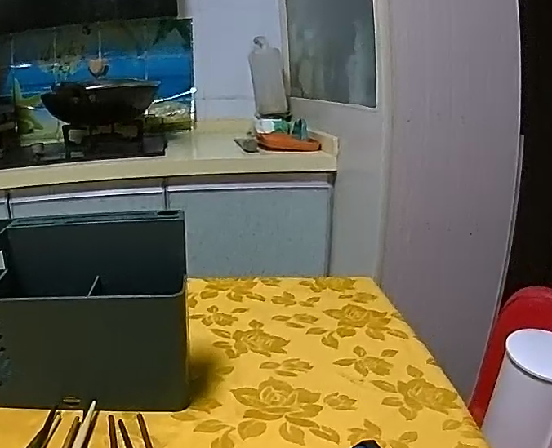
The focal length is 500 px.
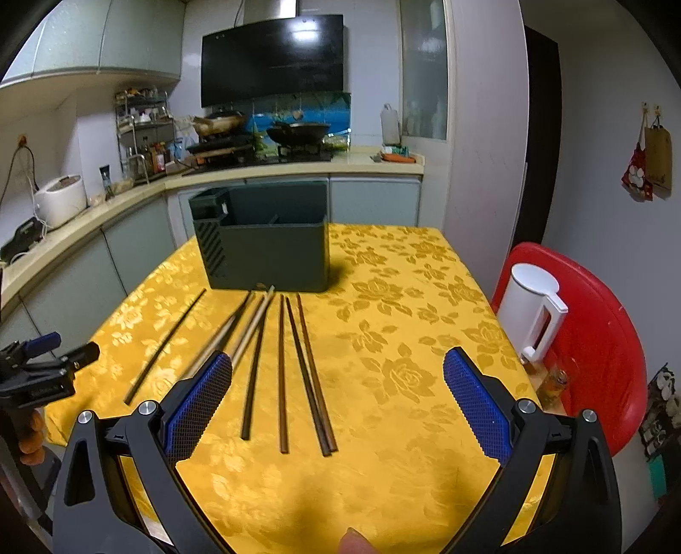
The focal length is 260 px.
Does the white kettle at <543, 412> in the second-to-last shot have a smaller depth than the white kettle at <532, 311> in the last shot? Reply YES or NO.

NO

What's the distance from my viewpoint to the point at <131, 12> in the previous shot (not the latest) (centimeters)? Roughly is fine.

137 centimeters

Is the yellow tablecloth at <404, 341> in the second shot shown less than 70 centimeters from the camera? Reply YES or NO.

YES

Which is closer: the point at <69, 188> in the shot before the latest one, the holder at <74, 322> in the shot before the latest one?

the holder at <74, 322> in the shot before the latest one

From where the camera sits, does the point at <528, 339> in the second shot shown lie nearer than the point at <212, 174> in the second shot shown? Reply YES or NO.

YES

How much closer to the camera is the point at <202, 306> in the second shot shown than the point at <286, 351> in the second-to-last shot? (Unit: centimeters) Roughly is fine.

15 centimeters

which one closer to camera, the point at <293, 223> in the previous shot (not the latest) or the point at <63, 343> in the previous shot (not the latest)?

the point at <63, 343> in the previous shot (not the latest)

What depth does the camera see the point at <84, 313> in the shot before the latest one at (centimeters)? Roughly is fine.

38 centimeters

